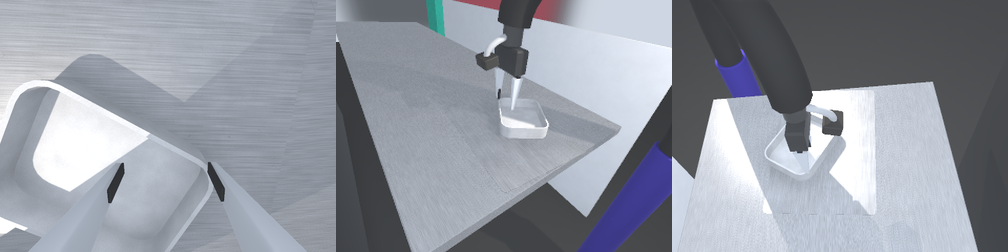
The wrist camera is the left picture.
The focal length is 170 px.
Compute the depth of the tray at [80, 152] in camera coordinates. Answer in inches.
6 in.
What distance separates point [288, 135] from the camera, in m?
0.16 m.
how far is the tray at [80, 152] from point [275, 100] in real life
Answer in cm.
17 cm.
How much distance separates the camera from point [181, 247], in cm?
19 cm.
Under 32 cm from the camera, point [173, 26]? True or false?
True.
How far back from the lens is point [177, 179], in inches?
6 in.
